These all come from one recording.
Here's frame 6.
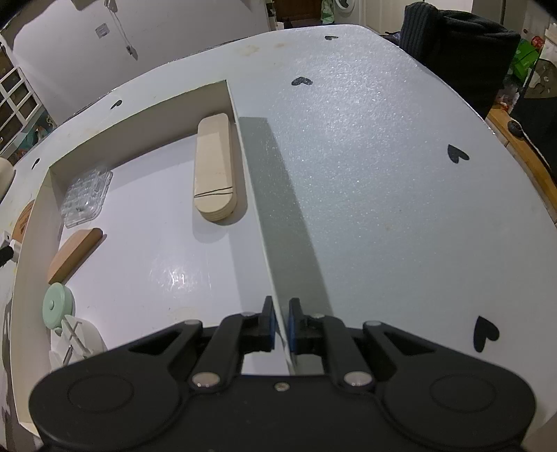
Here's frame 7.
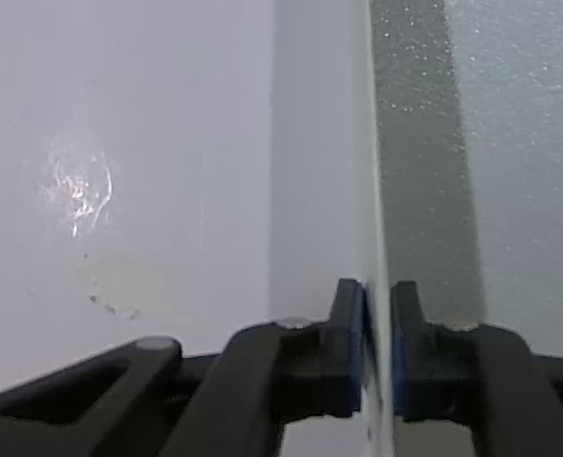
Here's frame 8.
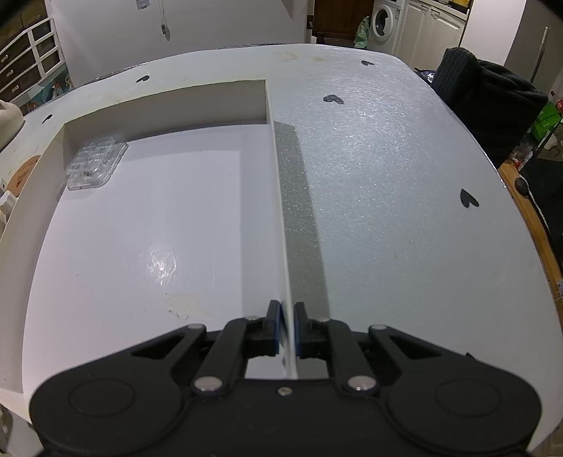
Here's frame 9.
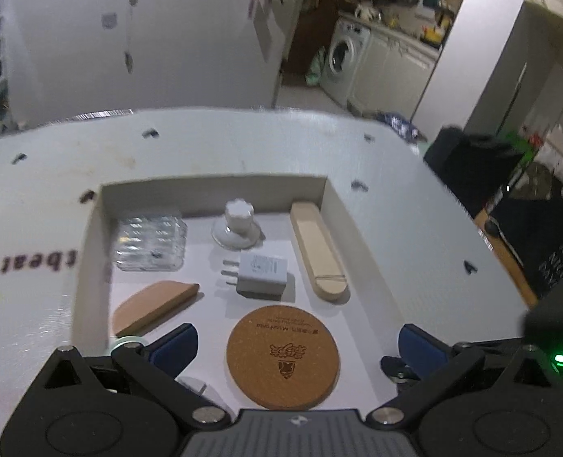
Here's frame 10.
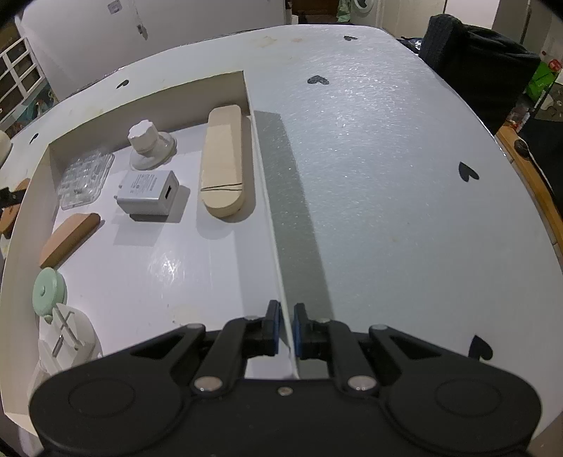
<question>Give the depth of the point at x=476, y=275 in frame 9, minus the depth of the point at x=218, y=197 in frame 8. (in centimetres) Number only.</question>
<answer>15.7</answer>
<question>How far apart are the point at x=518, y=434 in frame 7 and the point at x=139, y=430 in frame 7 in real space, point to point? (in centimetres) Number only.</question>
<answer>4.4</answer>
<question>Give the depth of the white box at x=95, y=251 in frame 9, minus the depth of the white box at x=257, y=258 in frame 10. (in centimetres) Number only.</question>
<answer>7.2</answer>
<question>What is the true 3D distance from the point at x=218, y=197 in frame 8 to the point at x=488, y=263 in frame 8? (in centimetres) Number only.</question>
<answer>25.4</answer>
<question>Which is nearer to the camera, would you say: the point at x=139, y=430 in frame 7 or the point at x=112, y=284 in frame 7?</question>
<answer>point at x=139, y=430 in frame 7</answer>
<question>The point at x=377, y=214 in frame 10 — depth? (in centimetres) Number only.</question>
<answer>19.8</answer>
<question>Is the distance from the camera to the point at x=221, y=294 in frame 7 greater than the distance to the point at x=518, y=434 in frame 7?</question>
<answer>yes</answer>
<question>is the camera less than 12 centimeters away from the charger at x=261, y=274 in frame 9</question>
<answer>no</answer>
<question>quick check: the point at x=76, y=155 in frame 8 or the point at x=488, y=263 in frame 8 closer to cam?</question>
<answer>point at x=488, y=263 in frame 8</answer>
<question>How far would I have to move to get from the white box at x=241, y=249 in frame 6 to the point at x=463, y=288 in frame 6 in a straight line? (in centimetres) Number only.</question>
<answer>17.1</answer>
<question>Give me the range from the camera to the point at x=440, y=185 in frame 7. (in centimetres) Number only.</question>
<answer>18.5</answer>
